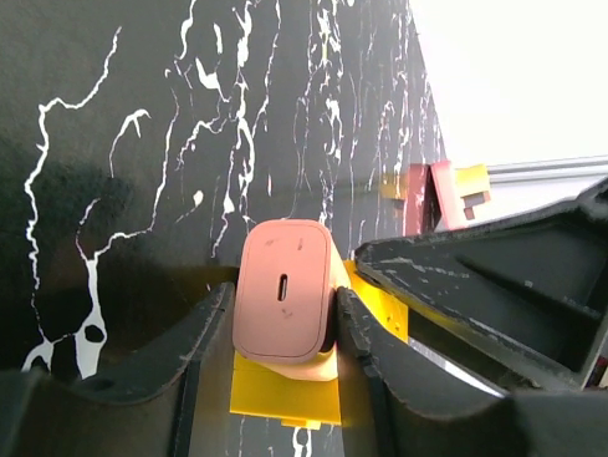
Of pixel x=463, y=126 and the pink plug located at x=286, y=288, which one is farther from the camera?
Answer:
pixel x=463, y=126
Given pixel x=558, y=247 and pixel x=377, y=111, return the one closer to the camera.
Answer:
pixel x=558, y=247
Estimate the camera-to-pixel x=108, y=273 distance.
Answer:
137 mm
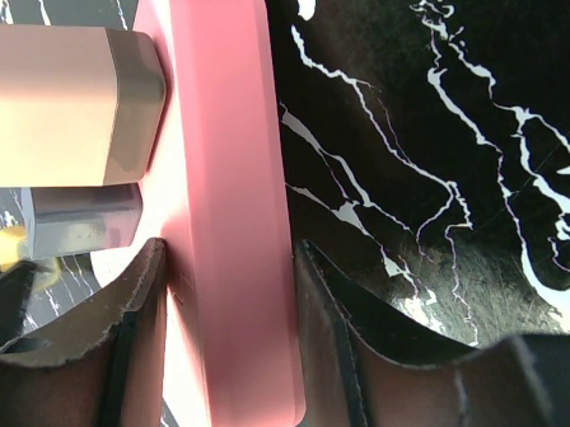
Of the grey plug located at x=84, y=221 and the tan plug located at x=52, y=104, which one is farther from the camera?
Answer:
the grey plug
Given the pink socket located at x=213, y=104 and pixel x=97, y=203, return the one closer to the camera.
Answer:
the pink socket located at x=213, y=104
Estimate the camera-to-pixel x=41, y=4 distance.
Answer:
235 mm
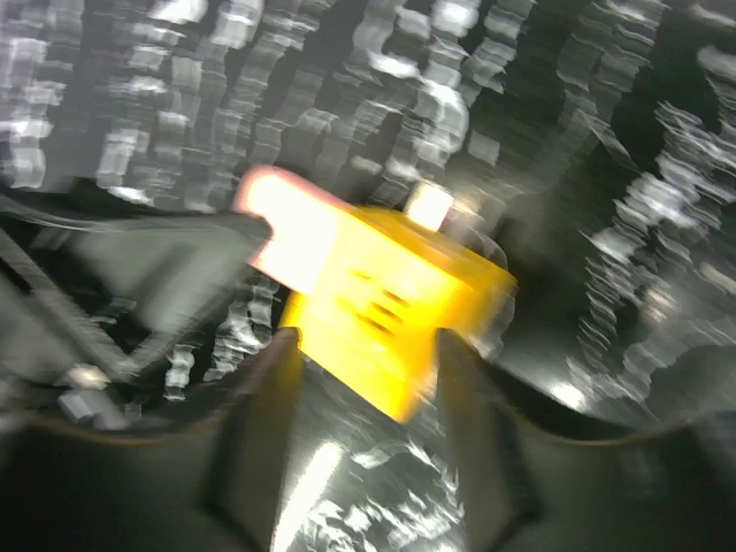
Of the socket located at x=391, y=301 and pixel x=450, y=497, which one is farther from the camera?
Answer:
pixel x=450, y=497
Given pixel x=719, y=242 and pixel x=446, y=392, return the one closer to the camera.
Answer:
pixel x=446, y=392
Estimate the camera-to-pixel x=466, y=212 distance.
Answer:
203 mm
